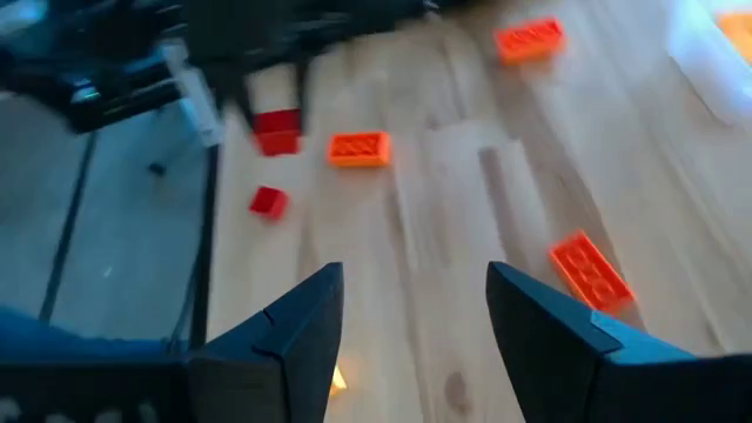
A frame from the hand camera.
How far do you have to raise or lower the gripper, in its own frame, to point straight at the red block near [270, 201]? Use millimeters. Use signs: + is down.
+81
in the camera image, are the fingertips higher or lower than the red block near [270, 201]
Lower.
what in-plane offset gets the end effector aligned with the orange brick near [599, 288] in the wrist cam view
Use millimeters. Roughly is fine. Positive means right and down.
[+158, +104]
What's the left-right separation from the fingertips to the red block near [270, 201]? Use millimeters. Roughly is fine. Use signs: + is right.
-136
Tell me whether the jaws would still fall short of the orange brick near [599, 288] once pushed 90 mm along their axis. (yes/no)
Yes.
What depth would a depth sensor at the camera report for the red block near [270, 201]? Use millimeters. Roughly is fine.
420
